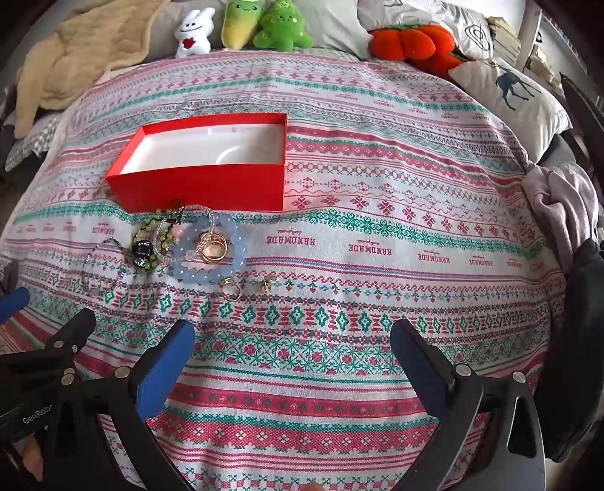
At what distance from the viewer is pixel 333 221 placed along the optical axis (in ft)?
0.679

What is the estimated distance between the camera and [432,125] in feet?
1.067

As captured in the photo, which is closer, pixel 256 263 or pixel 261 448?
pixel 261 448

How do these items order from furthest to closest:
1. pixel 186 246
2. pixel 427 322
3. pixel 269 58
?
1. pixel 269 58
2. pixel 186 246
3. pixel 427 322

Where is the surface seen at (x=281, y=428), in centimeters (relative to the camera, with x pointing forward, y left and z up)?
(12.5, 1.0, -11.7)

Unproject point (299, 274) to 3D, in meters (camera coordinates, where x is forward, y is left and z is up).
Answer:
(0.191, -0.003, -0.016)

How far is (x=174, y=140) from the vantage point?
0.219 meters

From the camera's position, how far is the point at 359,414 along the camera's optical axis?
13.2cm

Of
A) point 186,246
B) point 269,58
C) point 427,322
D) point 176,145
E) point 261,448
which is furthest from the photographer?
point 269,58

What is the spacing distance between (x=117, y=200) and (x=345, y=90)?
0.410 meters

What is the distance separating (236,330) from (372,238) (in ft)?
0.469

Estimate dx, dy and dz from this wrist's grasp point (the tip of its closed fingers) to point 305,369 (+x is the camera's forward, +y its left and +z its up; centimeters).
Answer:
(1.4, -0.6, -4.0)

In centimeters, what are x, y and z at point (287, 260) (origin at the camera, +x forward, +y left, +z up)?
(19.4, 0.7, -0.5)

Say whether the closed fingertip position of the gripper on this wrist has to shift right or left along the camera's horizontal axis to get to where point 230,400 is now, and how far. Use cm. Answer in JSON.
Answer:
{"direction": "left", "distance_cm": 4.5}

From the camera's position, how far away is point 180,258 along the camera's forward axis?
0.622 ft

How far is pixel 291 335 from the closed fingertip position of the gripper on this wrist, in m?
0.032

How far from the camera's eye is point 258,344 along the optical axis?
0.483ft

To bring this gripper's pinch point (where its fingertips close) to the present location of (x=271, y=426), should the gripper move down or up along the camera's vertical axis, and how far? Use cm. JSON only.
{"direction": "down", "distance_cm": 7.9}

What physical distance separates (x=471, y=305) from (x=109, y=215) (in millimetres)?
397

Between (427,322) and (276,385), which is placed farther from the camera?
(427,322)

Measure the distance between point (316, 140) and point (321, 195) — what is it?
101 mm

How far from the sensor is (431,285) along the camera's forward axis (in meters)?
0.193

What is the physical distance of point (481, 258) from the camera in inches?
8.06

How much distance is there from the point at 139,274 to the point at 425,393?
0.230 metres

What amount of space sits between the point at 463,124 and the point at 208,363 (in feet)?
1.752

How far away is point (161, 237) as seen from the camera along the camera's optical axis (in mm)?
191

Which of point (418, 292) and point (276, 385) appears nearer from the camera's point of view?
point (276, 385)
